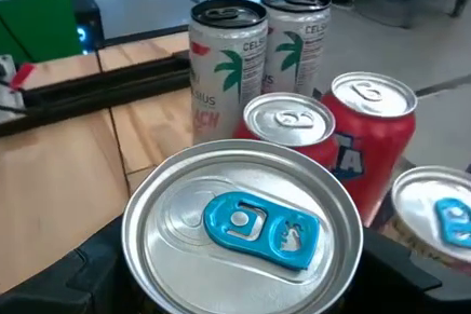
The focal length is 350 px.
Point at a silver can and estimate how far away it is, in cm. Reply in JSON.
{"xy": [238, 308], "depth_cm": 6.6}
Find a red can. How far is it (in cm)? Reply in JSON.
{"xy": [286, 120], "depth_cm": 21.0}
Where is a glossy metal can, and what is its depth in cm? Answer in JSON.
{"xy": [459, 222], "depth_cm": 14.0}
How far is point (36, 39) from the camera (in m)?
1.314
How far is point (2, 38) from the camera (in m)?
1.265
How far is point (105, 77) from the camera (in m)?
0.538
